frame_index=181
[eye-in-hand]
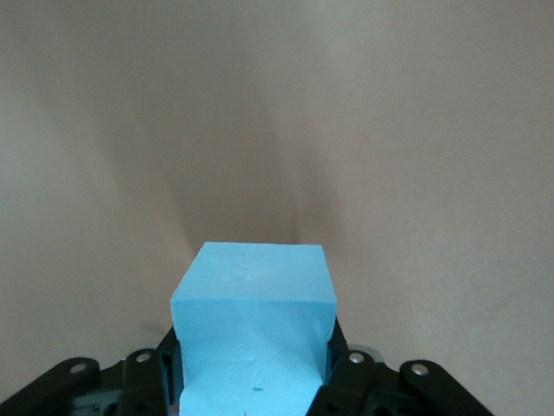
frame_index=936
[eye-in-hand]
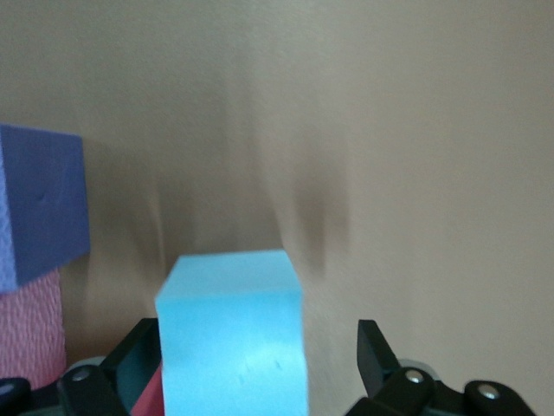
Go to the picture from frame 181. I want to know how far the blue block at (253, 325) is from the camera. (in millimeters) 119
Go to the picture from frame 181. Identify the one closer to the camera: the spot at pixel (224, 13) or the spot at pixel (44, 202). spot at pixel (224, 13)
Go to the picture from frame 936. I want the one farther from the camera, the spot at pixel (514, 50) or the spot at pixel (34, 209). spot at pixel (514, 50)
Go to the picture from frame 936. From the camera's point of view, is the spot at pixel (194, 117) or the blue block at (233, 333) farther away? spot at pixel (194, 117)
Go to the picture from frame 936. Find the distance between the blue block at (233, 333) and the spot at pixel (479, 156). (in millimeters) 171
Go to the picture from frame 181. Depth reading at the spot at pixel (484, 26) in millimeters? 185
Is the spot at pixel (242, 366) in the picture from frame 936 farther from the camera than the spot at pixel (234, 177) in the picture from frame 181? Nope.
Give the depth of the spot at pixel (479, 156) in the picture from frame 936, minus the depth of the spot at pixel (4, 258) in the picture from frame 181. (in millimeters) -66
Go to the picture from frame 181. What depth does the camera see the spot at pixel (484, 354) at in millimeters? 208
